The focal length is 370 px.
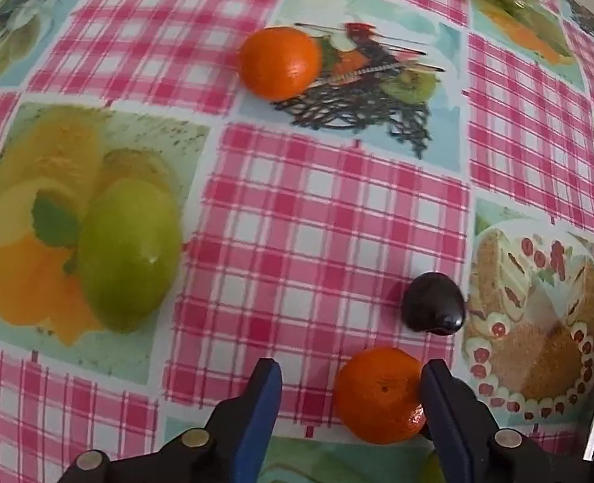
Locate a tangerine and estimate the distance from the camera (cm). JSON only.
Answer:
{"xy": [380, 395], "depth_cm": 11.4}

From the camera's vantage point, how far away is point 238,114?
0.16 m

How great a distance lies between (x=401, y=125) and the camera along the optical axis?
175 millimetres

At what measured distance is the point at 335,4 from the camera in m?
0.19

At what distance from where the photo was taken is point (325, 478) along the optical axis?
5.11 inches

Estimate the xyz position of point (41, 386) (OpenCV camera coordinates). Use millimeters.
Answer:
(-112, 58, 122)

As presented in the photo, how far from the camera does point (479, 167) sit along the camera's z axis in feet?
0.58

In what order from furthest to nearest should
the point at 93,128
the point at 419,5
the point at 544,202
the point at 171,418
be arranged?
the point at 419,5
the point at 544,202
the point at 93,128
the point at 171,418

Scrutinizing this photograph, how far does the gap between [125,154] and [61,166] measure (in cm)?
3.3

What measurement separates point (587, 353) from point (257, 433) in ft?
0.65

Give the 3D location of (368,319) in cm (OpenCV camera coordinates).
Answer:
(2.9, 3.2, 15.0)

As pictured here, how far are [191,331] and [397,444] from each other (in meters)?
0.10

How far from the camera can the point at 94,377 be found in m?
0.13

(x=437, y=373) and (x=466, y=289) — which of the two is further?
(x=466, y=289)

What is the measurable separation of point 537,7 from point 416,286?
1.030ft

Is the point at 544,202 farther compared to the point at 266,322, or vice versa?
the point at 544,202

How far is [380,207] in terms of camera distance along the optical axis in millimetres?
162

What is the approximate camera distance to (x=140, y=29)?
169 mm
